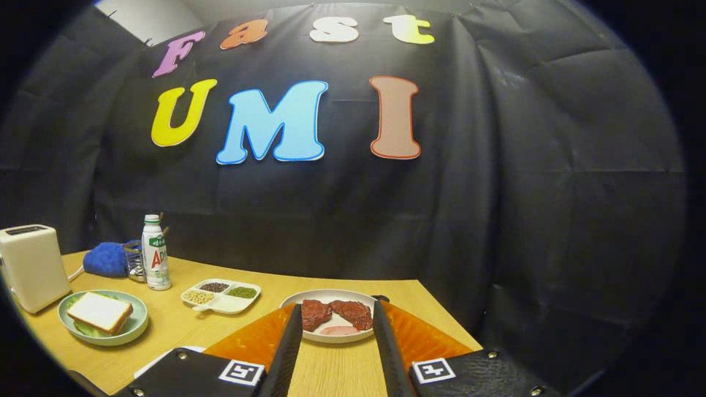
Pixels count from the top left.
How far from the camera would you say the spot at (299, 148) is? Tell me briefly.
Looks like 650 millimeters.
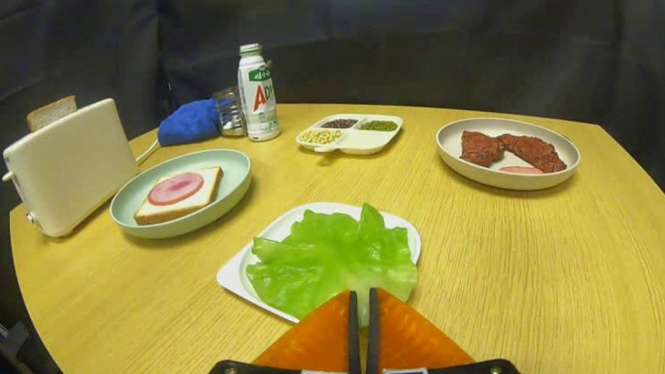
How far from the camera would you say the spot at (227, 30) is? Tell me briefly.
Looks like 771 millimeters.
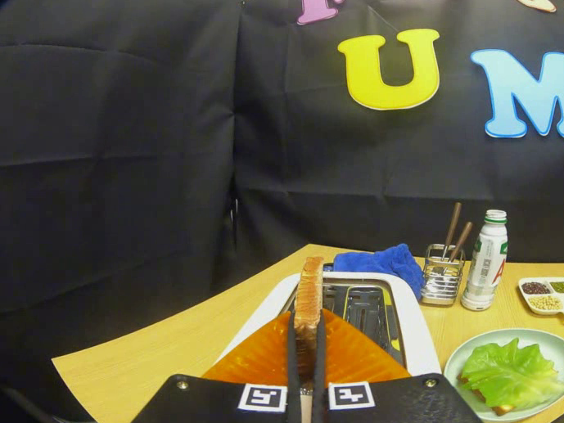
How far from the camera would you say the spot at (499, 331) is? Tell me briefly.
Looks like 242 millimeters.
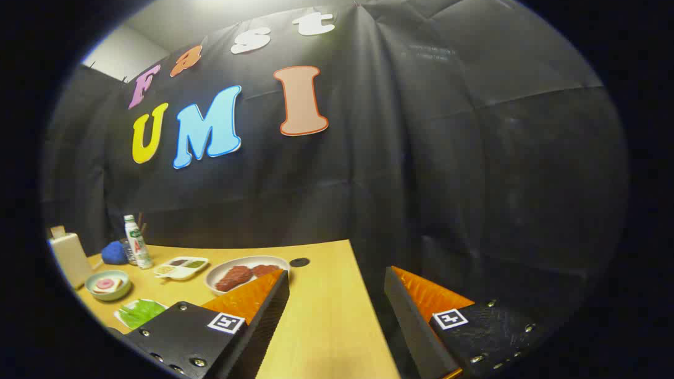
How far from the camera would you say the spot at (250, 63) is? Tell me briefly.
Looks like 594 millimeters.
